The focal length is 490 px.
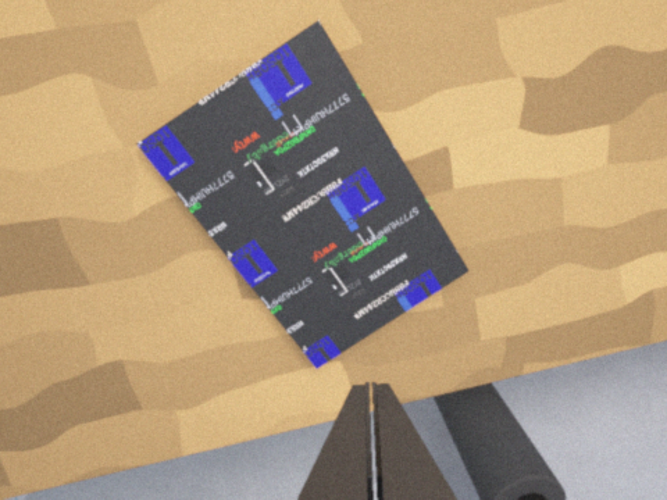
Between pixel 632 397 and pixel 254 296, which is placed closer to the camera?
pixel 254 296

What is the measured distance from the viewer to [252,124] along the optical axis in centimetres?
39.8

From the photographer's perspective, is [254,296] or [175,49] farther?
[254,296]

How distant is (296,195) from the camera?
417 mm

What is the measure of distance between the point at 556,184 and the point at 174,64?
1.120 feet

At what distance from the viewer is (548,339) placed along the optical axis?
1.612 ft

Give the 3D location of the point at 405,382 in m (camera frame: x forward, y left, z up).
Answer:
(0.493, -0.072, -0.134)

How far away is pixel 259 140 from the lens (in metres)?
0.402

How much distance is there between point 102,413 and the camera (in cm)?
47.6

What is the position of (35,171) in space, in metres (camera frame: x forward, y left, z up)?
(0.407, 0.233, 0.062)

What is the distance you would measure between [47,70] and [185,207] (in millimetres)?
138

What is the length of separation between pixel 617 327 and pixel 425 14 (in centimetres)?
36.3

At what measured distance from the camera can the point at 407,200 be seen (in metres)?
0.426

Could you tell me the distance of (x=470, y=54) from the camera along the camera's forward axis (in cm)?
40.2

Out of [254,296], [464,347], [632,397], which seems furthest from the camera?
[632,397]

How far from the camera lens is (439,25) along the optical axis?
15.51 inches

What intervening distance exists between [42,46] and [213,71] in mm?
121
